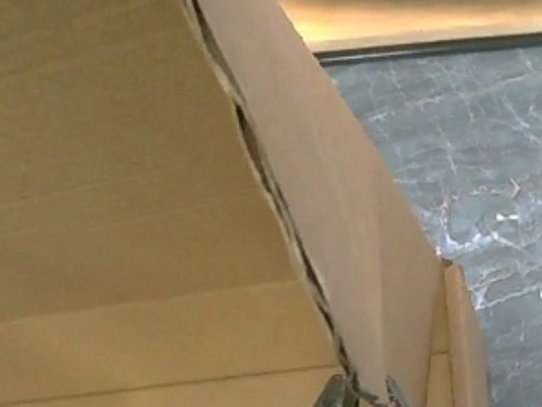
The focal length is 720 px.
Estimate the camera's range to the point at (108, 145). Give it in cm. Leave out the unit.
16.8

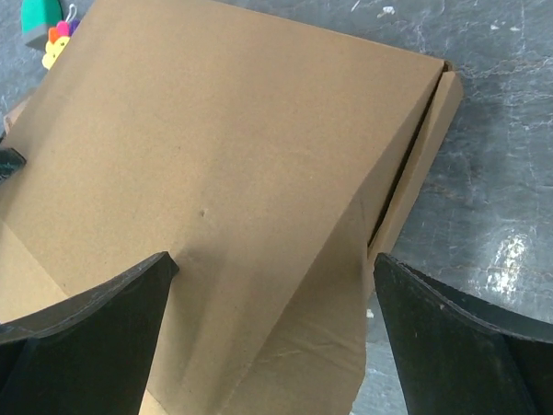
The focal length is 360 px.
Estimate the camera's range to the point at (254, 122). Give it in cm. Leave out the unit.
16.5

